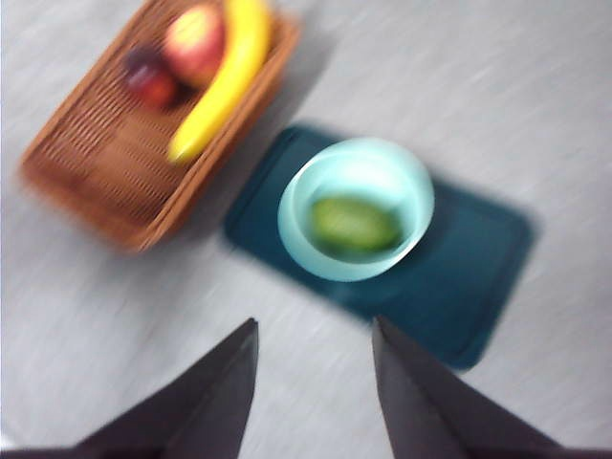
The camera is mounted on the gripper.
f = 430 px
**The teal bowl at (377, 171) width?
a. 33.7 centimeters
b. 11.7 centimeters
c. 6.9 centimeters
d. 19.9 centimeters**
b

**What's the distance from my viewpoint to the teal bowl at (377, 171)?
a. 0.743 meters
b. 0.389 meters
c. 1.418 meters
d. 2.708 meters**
b

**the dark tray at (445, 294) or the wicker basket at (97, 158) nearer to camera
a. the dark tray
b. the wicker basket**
a

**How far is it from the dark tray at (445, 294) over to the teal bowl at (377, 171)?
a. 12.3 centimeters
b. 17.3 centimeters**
a

